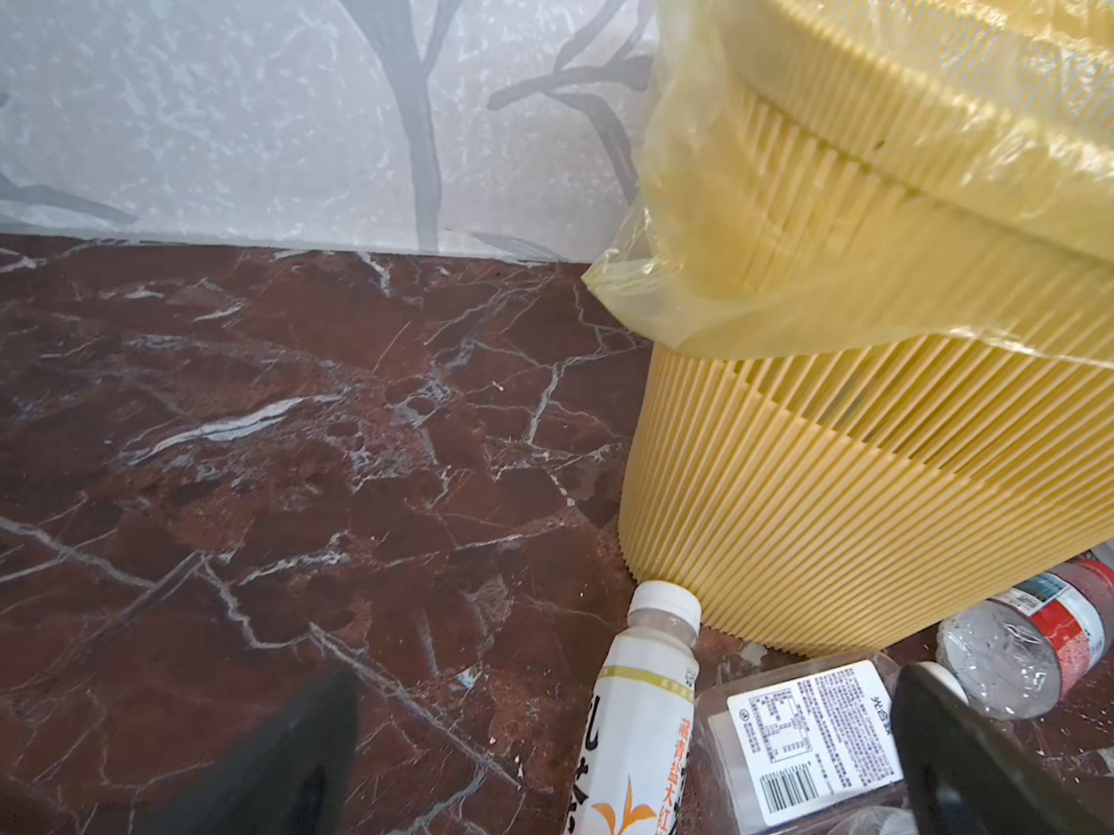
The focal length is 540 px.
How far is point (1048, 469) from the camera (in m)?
0.177
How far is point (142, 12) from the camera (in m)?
0.377
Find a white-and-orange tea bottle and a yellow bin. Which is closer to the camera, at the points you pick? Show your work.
White-and-orange tea bottle: pixel (628, 776), depth ≈ 23.5 cm
Yellow bin: pixel (1002, 262), depth ≈ 12.8 cm
Compare the depths: 12.8 < 23.5
Answer: yellow bin
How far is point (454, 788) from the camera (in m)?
0.266
